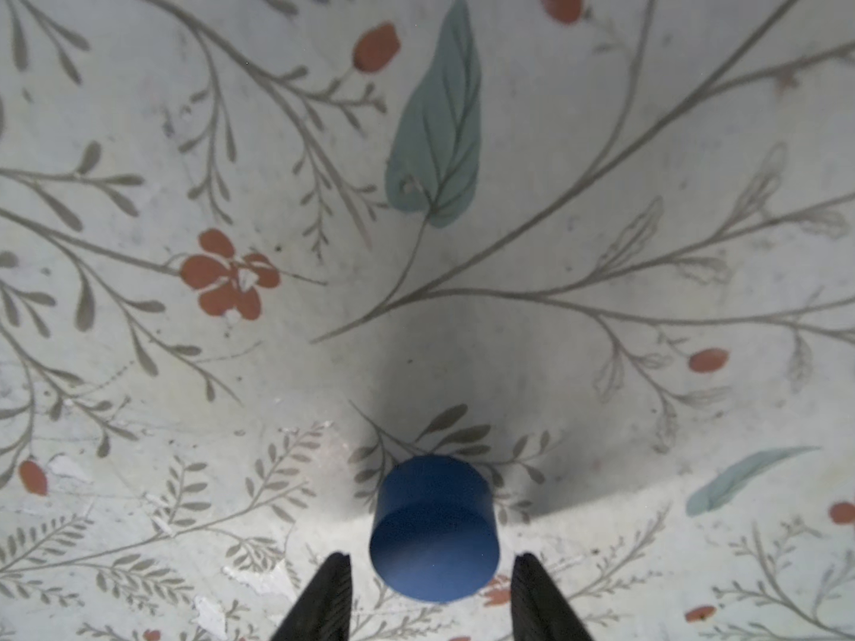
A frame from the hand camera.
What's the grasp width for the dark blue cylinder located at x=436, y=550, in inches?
1.1
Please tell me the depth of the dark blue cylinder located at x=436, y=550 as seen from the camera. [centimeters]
8.9
